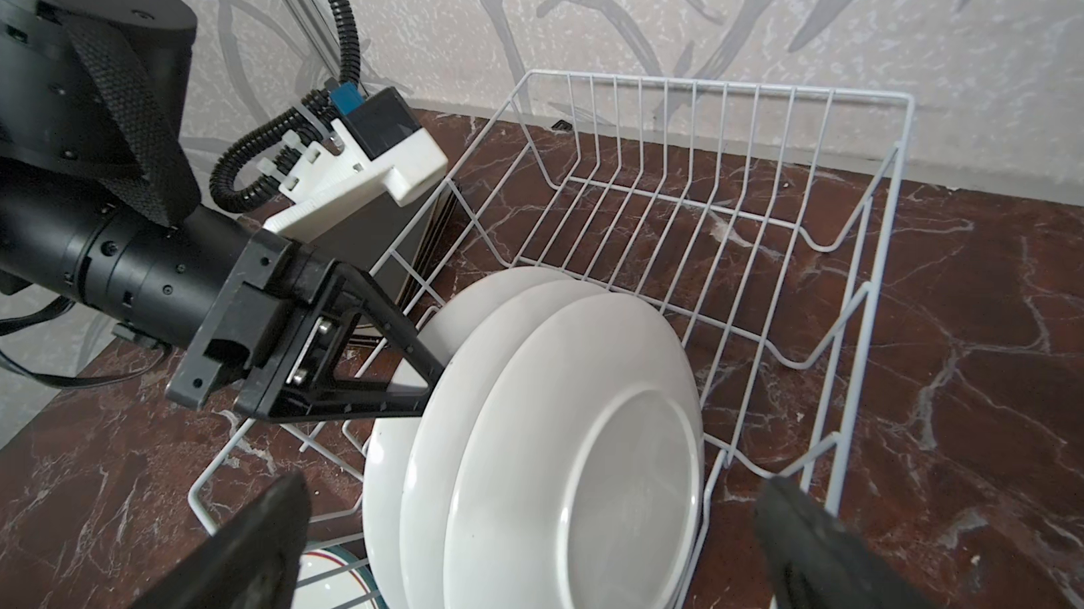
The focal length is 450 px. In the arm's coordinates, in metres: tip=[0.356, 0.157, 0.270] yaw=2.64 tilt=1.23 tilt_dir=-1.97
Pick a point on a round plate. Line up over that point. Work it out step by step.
Round plate: at (571, 530)
Going straight down, the gripper lands at: (621, 598)
Offset right in the picture ≈ -0.013 m
Offset up in the picture ≈ 0.018 m
Picture right, in the arm's axes = (cos(yaw), sin(yaw)) = (cos(2.64), sin(2.64)) = (-0.877, 0.481)
Picture up, in the arm's axes = (-sin(yaw), cos(yaw)) = (-0.481, -0.877)
Move = offset right · picture right + offset up · picture up = -0.013 · (-0.877, 0.481) + 0.018 · (-0.481, -0.877) = (0.003, -0.022) m
Goal = tip + move = (0.356, 0.157) + (0.003, -0.022) = (0.359, 0.135) m
Distance to move = √(0.003² + (-0.022)²) = 0.022 m
Lined up to begin with (within 0.02 m)? 0.022 ≥ 0.02, so no
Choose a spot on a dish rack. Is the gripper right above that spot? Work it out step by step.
Dish rack: at (642, 182)
Going straight down, the gripper lands at: (621, 598)
Offset right in the picture ≈ 0.066 m
Offset up in the picture ≈ 0.356 m
Picture right, in the arm's axes = (cos(yaw), sin(yaw)) = (cos(2.64), sin(2.64)) = (-0.877, 0.481)
Picture up, in the arm's axes = (-sin(yaw), cos(yaw)) = (-0.481, -0.877)
Move = offset right · picture right + offset up · picture up = 0.066 · (-0.877, 0.481) + 0.356 · (-0.481, -0.877) = (-0.229, -0.280) m
Goal = tip + move = (0.356, 0.157) + (-0.229, -0.280) = (0.127, -0.123) m
Distance to move = √((-0.229)² + (-0.280)²) = 0.362 m
Lined up (within 0.02 m)? 0.362 ≥ 0.02, so no
